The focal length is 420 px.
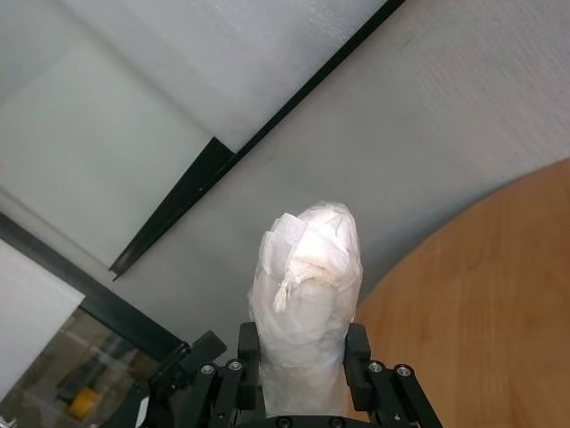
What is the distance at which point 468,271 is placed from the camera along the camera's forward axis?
0.443 m

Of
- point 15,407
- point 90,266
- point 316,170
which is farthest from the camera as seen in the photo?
point 15,407

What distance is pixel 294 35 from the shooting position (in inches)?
17.92

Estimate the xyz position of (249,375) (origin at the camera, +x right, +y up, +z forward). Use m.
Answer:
(-0.012, -0.055, 0.139)

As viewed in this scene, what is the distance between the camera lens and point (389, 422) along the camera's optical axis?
119 mm

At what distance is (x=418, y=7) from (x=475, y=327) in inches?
11.95

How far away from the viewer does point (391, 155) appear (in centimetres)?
55.1

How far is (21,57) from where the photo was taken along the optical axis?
32.26 inches

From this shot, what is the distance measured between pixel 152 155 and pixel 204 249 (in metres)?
0.327

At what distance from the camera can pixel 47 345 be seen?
6.419 feet

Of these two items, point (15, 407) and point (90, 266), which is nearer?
point (90, 266)

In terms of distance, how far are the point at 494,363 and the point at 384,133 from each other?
0.977 feet

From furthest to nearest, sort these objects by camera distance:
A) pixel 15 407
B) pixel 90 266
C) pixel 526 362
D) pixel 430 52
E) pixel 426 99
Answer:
pixel 15 407, pixel 90 266, pixel 426 99, pixel 430 52, pixel 526 362

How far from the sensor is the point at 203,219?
3.150ft

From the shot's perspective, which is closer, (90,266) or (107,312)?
(90,266)

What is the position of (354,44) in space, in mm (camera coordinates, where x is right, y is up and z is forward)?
(70, 171, 424)

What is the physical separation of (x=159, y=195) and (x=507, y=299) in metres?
0.787

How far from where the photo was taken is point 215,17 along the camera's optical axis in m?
0.485

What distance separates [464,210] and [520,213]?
12.1 cm

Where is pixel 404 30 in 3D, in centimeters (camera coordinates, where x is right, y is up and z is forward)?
(11.9, 18.2, 41.9)

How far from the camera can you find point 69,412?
3817 millimetres

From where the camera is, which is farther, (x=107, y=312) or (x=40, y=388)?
(x=40, y=388)

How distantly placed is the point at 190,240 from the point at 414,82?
779mm
